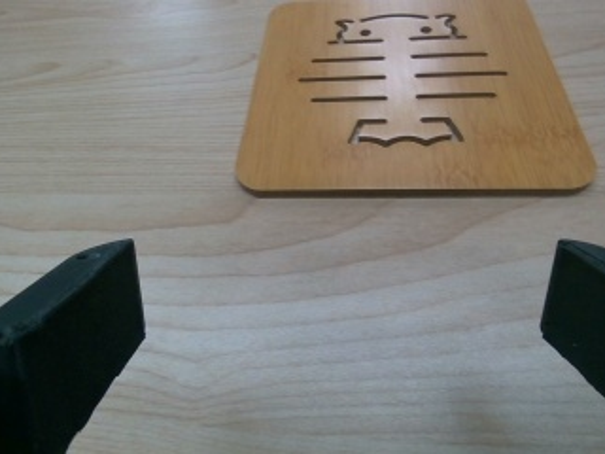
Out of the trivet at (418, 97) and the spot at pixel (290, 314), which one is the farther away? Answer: The trivet at (418, 97)
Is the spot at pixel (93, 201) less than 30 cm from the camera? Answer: Yes
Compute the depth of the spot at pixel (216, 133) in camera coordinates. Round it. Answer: Approximately 19 cm
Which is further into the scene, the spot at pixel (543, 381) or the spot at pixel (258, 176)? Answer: The spot at pixel (258, 176)
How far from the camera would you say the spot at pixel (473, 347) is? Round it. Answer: Approximately 12 cm
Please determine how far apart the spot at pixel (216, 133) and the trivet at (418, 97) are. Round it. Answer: Approximately 9 cm
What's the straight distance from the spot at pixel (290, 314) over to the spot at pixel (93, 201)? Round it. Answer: Approximately 10 cm
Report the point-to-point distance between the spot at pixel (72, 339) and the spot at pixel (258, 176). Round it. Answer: Approximately 11 cm
